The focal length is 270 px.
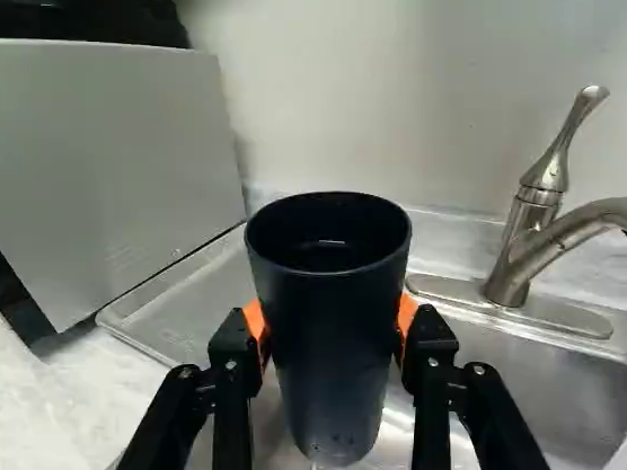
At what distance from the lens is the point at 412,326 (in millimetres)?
125

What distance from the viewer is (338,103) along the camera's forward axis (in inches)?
18.14

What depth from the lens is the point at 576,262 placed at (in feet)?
1.209

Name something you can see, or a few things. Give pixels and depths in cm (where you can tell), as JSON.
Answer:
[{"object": "shallow metal tray", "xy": [178, 309], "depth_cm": 39.5}, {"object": "faucet", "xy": [533, 247], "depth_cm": 28.1}, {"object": "dark cup", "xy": [328, 348]}]

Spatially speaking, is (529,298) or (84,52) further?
(529,298)

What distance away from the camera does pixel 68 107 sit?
29.5cm

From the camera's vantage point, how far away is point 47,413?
271 millimetres

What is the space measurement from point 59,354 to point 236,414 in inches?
14.85

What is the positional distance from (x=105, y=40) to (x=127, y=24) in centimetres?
4.0

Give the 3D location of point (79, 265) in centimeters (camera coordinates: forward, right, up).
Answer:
(33.2, -27.8, -3.7)

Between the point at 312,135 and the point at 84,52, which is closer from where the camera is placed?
the point at 84,52

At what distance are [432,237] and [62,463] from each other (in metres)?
0.521

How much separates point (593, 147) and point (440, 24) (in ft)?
0.858

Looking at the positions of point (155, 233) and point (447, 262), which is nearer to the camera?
point (155, 233)

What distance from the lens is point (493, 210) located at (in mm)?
420

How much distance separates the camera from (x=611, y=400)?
29.0 centimetres

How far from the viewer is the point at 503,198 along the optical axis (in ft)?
1.335

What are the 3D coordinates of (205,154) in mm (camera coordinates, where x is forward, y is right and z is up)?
(462, -178, 132)
